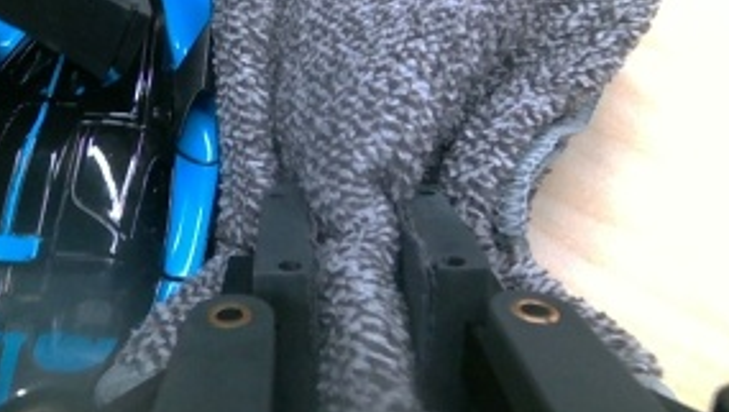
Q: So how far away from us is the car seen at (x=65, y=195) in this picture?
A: 9.1 centimeters
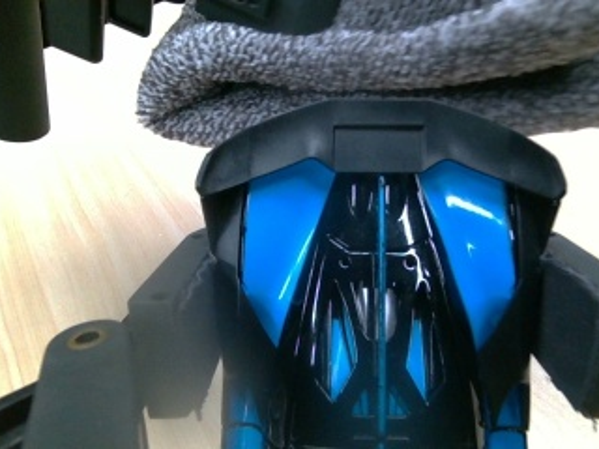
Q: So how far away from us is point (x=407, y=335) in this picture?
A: 7.7 centimeters
